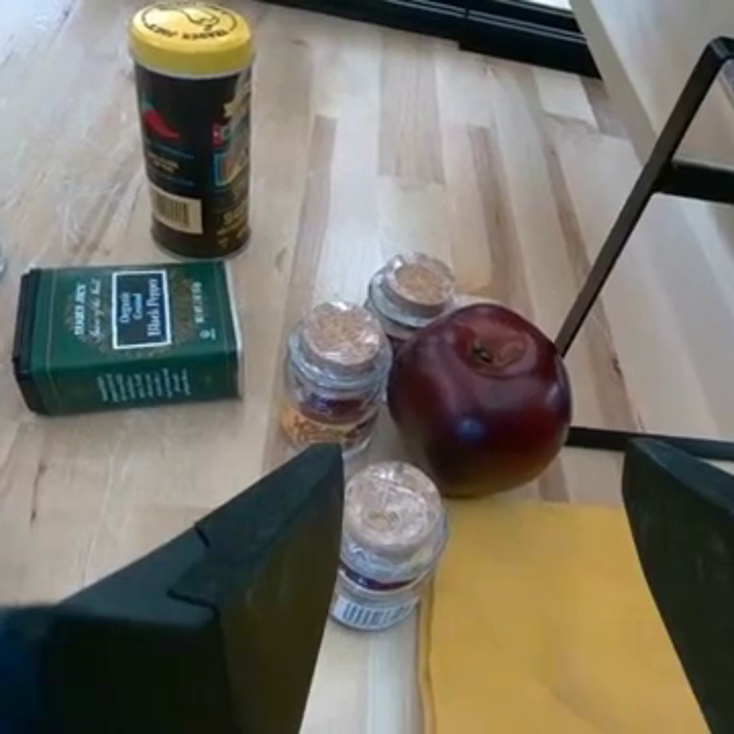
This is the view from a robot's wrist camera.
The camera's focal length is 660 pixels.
To get farther from the small cork-topped jar seen at (339,355), which way should the gripper slide sideways in the camera's view, right or left? Answer: right
Coming at the small cork-topped jar seen at (339,355) from the side nearest the gripper: is that from the left or right in the image? Answer: right
